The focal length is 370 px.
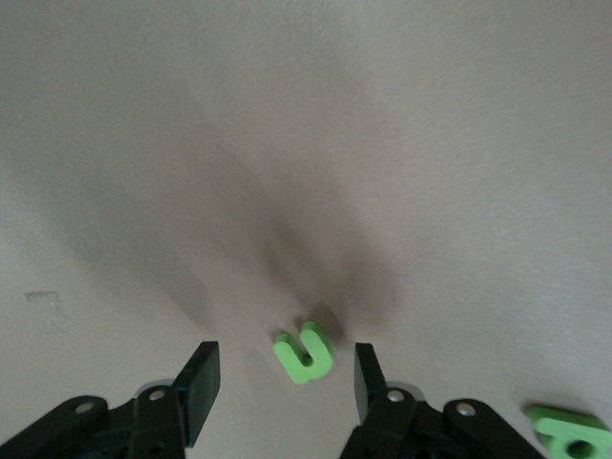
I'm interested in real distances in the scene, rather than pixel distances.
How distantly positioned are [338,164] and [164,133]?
0.077 m

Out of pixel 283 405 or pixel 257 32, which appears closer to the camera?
pixel 257 32

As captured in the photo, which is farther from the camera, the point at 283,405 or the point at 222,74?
the point at 283,405

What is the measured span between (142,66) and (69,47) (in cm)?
3.4

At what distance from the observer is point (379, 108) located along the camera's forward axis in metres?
0.146

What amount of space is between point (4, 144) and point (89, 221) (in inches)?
2.04

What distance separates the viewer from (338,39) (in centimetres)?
14.1

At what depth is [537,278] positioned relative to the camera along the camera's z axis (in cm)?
15.3

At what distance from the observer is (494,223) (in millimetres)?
150

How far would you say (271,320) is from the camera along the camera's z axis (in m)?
0.175

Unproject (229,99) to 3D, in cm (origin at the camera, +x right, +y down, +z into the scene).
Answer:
(-3.3, -5.5, 15.3)

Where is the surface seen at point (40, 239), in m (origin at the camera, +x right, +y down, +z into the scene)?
(-0.133, 0.003, 0.182)

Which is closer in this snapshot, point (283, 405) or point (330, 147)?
point (330, 147)

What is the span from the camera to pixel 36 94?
6.44 inches

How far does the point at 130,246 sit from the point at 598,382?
22.0 cm

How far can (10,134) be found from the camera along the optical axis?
17.0 centimetres

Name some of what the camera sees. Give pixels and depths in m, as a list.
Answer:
- green letter (572, 435): 0.160 m

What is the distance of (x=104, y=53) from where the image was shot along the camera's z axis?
15.5cm
